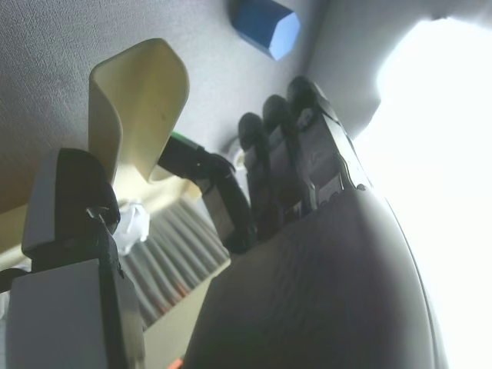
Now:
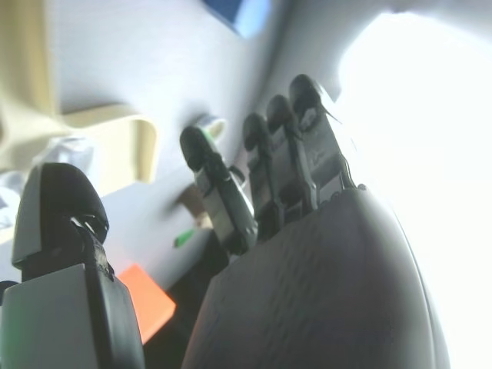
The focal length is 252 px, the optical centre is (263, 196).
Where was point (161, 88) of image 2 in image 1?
[196, 115]
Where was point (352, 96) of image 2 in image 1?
[391, 108]
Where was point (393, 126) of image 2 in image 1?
[439, 138]
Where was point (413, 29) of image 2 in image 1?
[459, 35]
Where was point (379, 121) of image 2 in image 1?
[423, 133]
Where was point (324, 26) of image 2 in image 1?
[357, 39]
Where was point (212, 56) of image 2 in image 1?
[245, 80]
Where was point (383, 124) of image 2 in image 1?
[428, 136]
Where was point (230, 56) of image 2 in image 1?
[262, 78]
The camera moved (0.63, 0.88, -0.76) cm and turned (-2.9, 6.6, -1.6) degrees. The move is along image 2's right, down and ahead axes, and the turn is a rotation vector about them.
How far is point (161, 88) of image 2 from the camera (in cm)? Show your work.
Match in image 1: (196, 115)
Lens distortion: small
With the camera's turn undone = (196, 115) rotated by (2.9, -6.6, 1.6) degrees = (165, 95)
Shift in y = 95 − 88 = 7 px, too small to triangulate
Estimated depth ≈ 19.9 cm
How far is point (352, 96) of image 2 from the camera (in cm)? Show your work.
Match in image 1: (391, 108)
Lens distortion: small
With the camera's turn undone = (391, 108) rotated by (2.9, -6.6, 1.6) degrees = (361, 101)
Shift in x = 361 − 352 = 9 px, too small to triangulate
Estimated depth ≈ 27.1 cm
